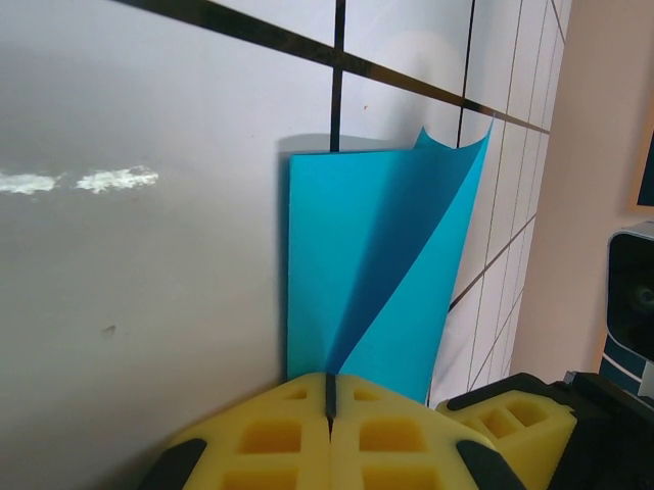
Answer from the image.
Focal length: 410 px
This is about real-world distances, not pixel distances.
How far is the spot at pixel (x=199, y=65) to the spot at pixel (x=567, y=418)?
141 mm
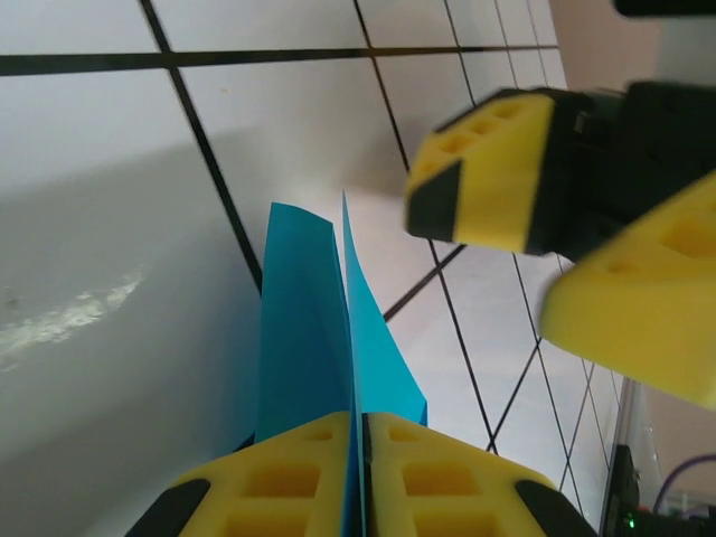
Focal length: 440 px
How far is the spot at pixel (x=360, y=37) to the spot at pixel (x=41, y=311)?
156 mm
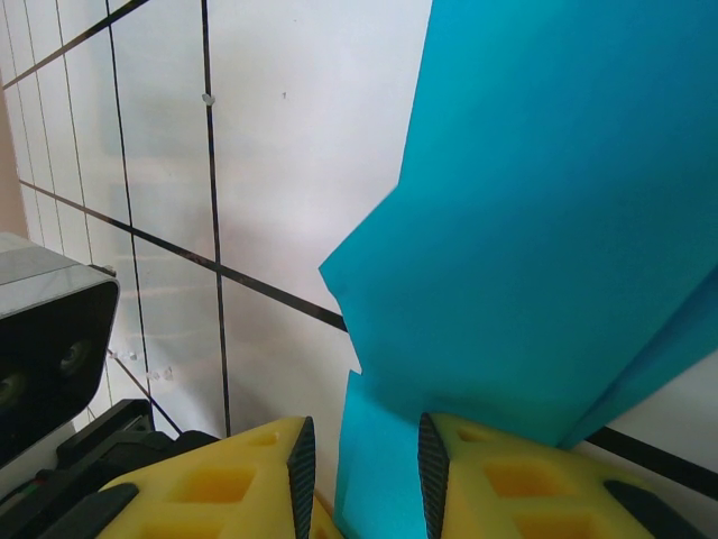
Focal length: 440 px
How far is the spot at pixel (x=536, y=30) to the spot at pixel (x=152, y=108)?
169 mm
